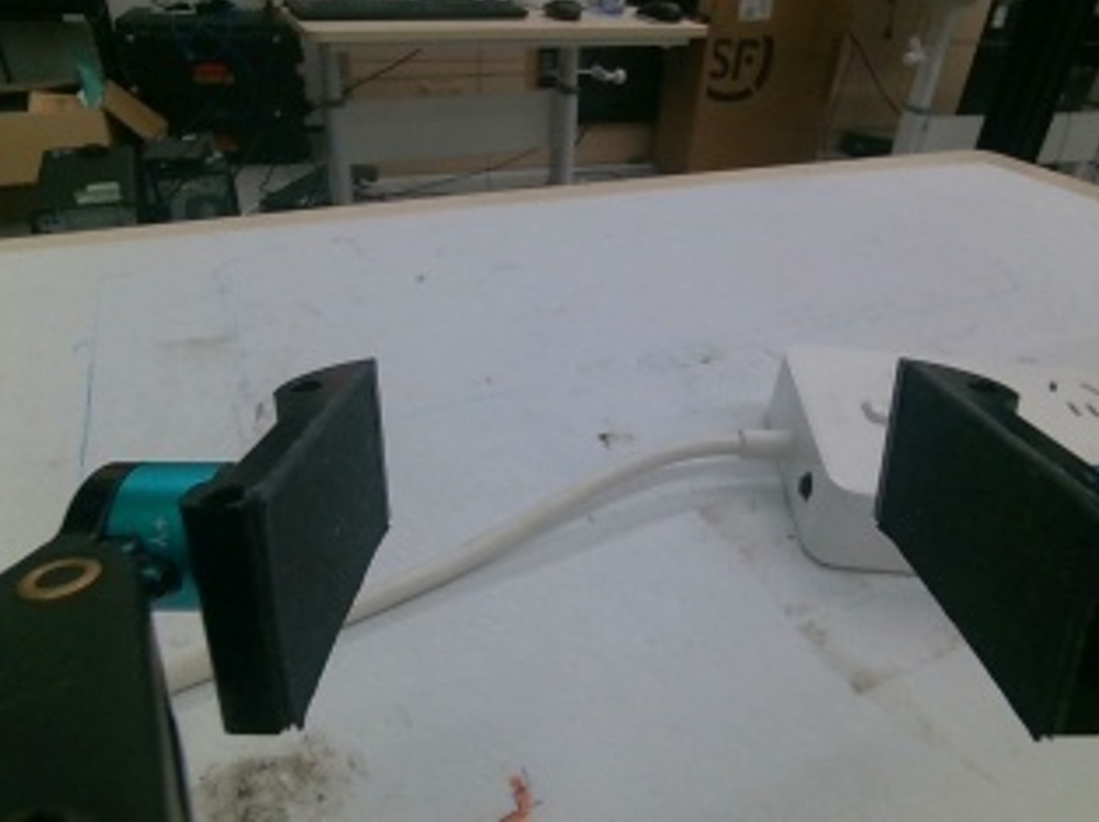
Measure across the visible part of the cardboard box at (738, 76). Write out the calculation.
Physical size ≈ 58.1 cm
Edges: (666, 76), (834, 76)
Size in pixels = 834 − 666 = 168 px
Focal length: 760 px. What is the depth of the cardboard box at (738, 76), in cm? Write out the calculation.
Distance = focal length × physical size / size in pixels = 760 × 58.1 / 168 = 262.8 cm
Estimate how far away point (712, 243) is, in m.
0.447
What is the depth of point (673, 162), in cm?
269.4
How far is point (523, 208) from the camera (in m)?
0.477
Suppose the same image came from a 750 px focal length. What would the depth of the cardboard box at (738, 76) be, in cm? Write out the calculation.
Distance = focal length × physical size / size in pixels = 750 × 58.1 / 168 = 259.4 cm
